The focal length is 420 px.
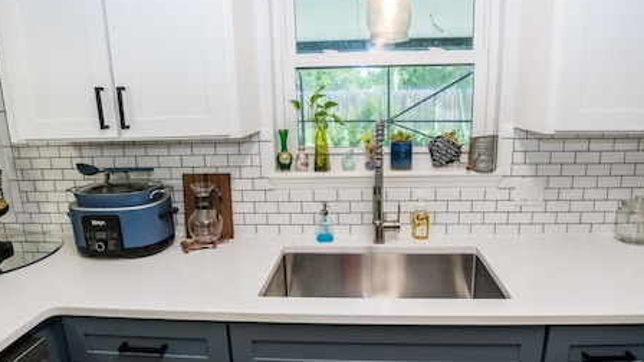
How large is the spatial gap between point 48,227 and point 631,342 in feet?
7.73

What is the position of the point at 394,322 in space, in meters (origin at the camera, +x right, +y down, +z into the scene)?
(0.21, 0.41, 1.21)

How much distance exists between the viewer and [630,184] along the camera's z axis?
172 centimetres

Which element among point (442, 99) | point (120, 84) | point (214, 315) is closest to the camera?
point (214, 315)

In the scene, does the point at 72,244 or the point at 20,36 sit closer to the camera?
the point at 20,36

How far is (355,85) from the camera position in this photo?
6.09ft

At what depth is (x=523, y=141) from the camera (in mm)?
1738

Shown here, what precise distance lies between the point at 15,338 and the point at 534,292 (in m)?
1.53

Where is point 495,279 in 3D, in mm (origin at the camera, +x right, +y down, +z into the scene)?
(611, 347, 1446)

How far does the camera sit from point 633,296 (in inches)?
49.2

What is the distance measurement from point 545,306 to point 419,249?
22.4 inches

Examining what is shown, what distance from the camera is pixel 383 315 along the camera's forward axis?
120 cm

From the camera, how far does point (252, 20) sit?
5.62ft

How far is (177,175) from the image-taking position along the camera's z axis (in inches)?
74.4

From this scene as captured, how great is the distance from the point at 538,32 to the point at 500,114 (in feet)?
1.16

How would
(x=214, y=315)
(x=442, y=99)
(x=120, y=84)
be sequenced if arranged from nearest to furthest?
(x=214, y=315), (x=120, y=84), (x=442, y=99)

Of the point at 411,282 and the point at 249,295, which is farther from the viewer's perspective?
the point at 411,282

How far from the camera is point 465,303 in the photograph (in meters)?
1.25

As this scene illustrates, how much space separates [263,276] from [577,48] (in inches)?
51.7

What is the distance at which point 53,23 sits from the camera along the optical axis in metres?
1.53

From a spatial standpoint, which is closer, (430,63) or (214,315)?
(214,315)

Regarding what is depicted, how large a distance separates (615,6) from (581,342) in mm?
1065

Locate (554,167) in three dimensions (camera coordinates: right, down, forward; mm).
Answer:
(988, -57, 1749)
